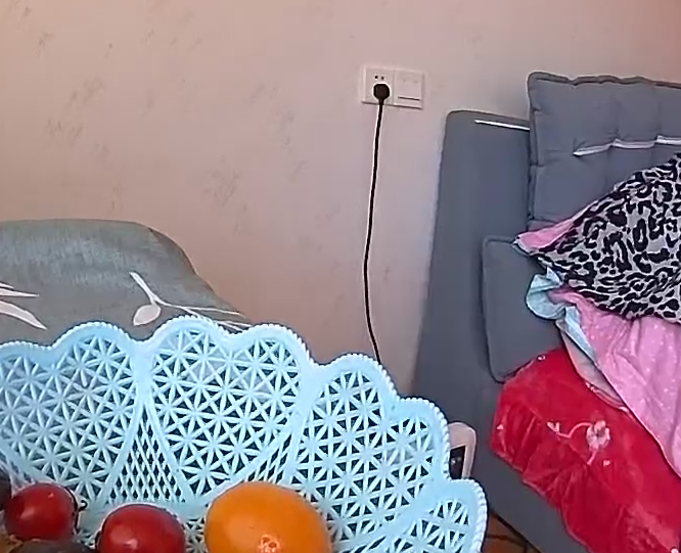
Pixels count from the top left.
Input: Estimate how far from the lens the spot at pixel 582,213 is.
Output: about 142 centimetres
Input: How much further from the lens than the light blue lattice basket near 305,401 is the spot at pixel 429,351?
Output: about 137 centimetres
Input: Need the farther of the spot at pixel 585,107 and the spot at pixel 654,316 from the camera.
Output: the spot at pixel 585,107
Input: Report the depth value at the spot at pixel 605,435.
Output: about 116 centimetres
